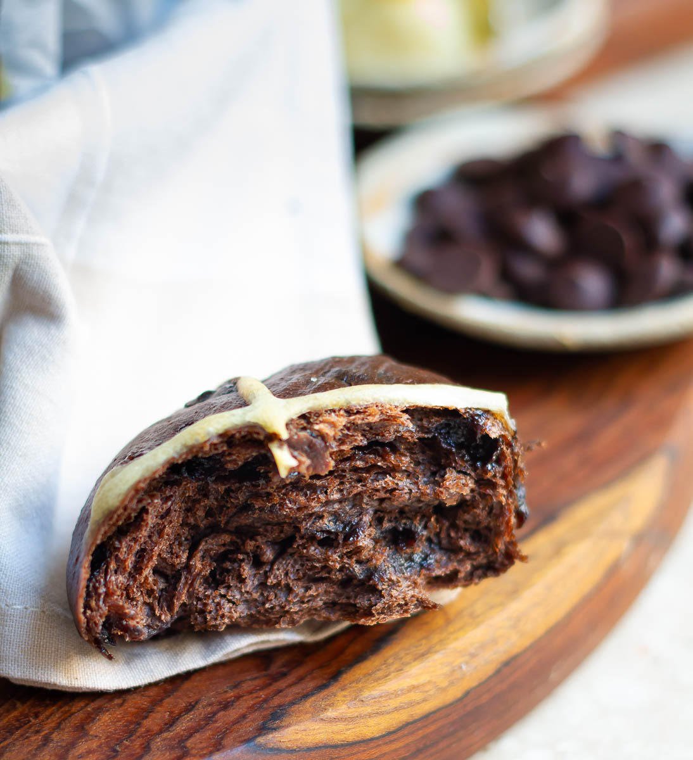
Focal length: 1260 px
Q1. Which of pixel [24, 404] and the dark chocolate chip near [462, 268] is the camera farther from?
A1. dark chocolate chip near [462, 268]

Q2. Which is the far one, pixel [330, 86] or the pale icing cross?
A2. pixel [330, 86]

Q3. I'd like to know the distance between the chocolate bun crust near [299, 505] and pixel [24, 404]. Use millimetres. Leave out the unit.
A3. 48

